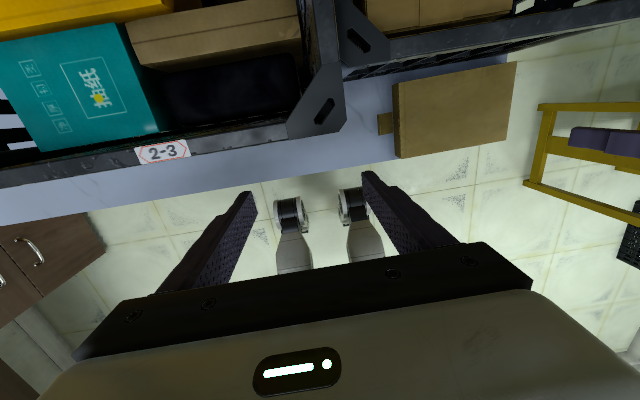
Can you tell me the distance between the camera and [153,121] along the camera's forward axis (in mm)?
232

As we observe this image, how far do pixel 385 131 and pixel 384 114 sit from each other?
31mm

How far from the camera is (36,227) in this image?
3.304ft

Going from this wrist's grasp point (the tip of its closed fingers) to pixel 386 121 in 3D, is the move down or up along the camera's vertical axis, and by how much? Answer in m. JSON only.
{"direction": "up", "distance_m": 0.140}

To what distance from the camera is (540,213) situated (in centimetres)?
140.5

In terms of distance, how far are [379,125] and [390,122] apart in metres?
0.03

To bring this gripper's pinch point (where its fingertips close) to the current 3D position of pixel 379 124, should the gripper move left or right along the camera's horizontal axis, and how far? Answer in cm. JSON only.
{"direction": "right", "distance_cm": 12.0}

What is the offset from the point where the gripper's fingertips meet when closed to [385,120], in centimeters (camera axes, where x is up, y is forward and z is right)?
(14.1, 21.2, 13.2)

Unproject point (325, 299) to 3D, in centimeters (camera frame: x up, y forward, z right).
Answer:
(-2.9, 6.6, 0.2)

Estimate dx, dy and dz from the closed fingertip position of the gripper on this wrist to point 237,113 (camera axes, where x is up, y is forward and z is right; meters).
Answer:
(0.090, 0.043, -0.081)

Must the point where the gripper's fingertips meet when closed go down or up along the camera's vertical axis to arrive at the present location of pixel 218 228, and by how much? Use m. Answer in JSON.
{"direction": "down", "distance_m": 0.024}

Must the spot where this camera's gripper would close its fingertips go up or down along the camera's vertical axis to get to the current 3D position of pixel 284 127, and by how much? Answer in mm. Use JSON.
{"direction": "up", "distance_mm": 55}

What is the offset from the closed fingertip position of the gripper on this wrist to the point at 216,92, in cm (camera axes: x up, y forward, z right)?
(10.9, 3.4, -10.0)

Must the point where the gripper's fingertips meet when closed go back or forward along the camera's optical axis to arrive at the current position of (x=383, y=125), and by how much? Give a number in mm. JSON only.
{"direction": "forward", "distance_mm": 215}

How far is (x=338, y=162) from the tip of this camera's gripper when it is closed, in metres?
0.25

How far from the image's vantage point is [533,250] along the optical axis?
151.2cm

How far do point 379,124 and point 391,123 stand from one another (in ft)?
0.09

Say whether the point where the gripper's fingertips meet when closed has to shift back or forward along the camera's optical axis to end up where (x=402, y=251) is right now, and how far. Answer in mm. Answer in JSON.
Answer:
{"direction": "back", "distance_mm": 84}

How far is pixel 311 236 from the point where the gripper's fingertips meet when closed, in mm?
1190

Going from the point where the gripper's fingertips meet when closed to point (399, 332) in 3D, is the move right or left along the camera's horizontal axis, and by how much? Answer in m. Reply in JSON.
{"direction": "right", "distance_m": 0.029}
